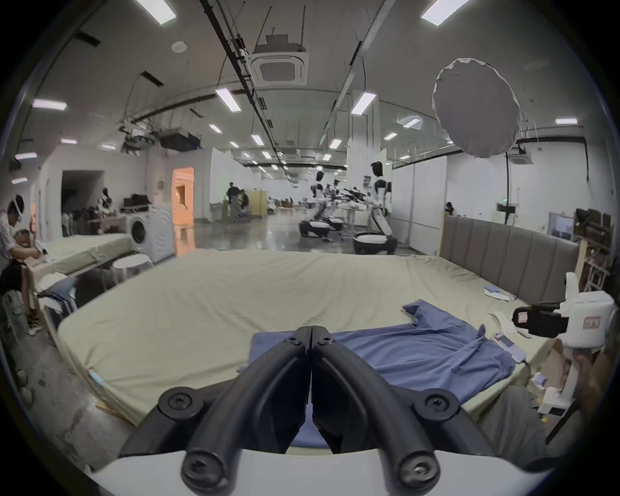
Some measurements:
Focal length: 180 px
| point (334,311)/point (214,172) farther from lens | point (214,172) |
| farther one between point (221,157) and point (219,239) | point (221,157) |
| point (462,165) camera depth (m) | 5.72 |
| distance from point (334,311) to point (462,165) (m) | 9.27 |
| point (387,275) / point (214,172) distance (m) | 7.65 |
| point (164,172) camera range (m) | 5.71 |
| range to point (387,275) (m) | 0.88 |
